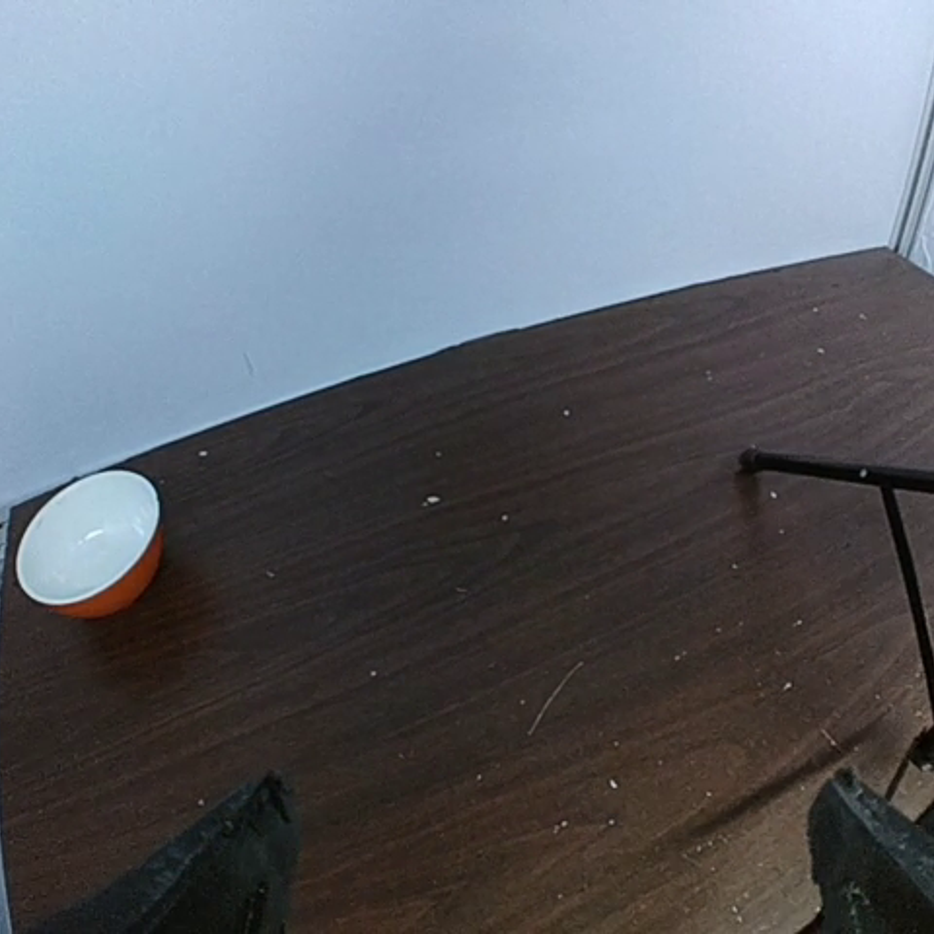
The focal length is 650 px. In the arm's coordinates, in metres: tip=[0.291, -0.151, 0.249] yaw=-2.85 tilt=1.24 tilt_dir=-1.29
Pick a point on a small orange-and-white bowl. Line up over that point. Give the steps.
Small orange-and-white bowl: at (90, 549)
Where the gripper would land: below the picture
Offset right in the picture ≈ -0.333 m
Offset up in the picture ≈ 0.219 m
Picture right, in the arm's axes = (cos(yaw), sin(yaw)) = (cos(-2.85), sin(-2.85)) = (-0.958, -0.287)
Picture up, in the arm's axes = (-sin(yaw), cos(yaw)) = (0.287, -0.958)
Move = offset right × picture right + offset up × picture up = -0.333 × (-0.958, -0.287) + 0.219 × (0.287, -0.958) = (0.382, -0.114) m
Target = tip + move = (0.291, -0.151) + (0.382, -0.114) = (0.673, -0.265) m
Distance to move = √(0.382² + (-0.114)²) = 0.399 m
Lined up before the move (within 0.02 m)? 0.399 ≥ 0.02, so no
